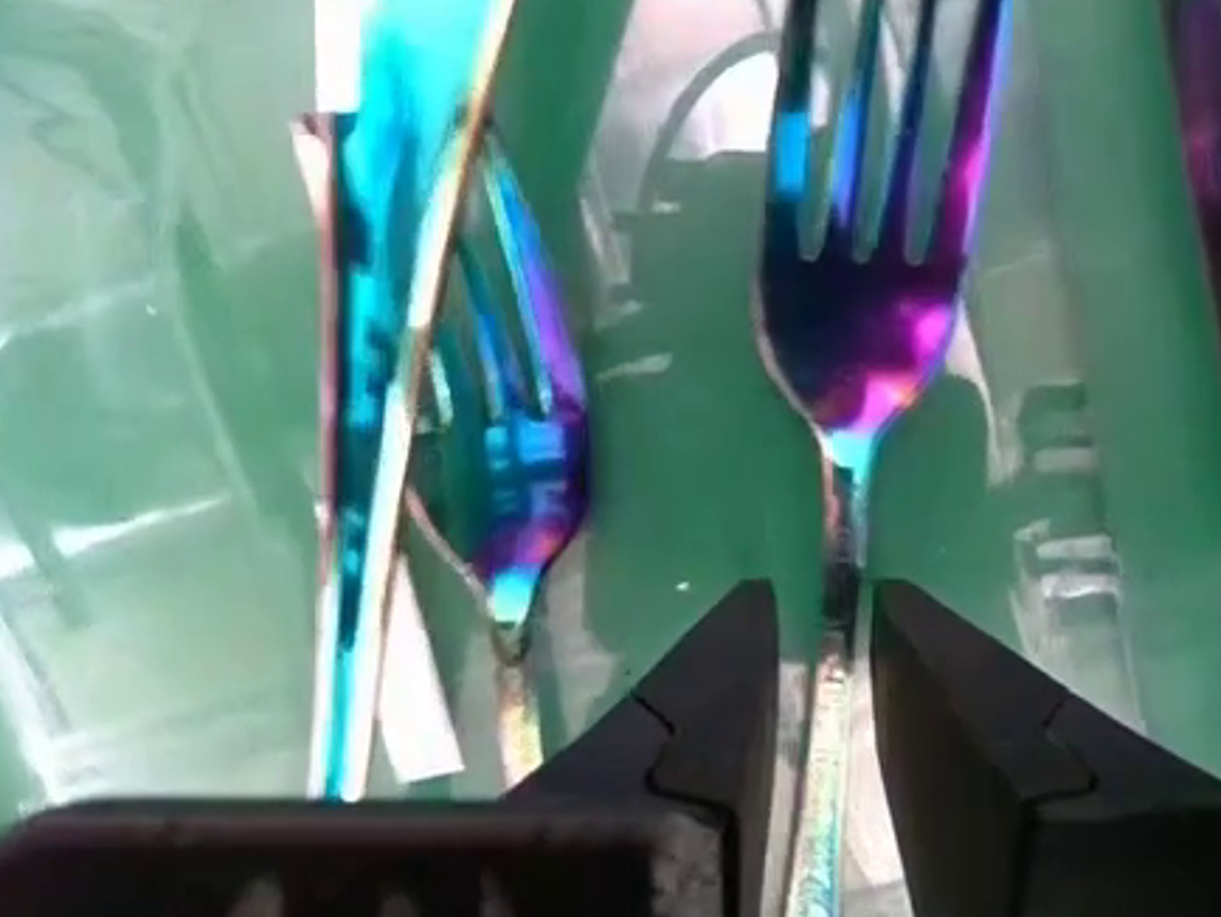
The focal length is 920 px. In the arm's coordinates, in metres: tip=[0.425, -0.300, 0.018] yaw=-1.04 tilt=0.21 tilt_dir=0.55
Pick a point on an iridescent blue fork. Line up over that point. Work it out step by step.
Iridescent blue fork: at (862, 265)
Where the gripper would land: (807, 611)
Error right in the image ≈ 0.005 m
Error up in the image ≈ 0.041 m
Image right, in the arm's axes = (cos(yaw), sin(yaw)) = (cos(-1.04), sin(-1.04)) = (0.506, -0.862)
Image up, in the arm's axes = (-sin(yaw), cos(yaw)) = (0.862, 0.506)
Move = error right × image right + error up × image up = 0.005 × (0.506, -0.862) + 0.041 × (0.862, 0.506) = (0.038, 0.016) m
Target = tip + move = (0.425, -0.300) + (0.038, 0.016) = (0.463, -0.284) m
Length of the move = √(0.038² + 0.016²) = 0.041 m
Lined up before moving (within 0.02 m)? 0.041 ≥ 0.02, so no
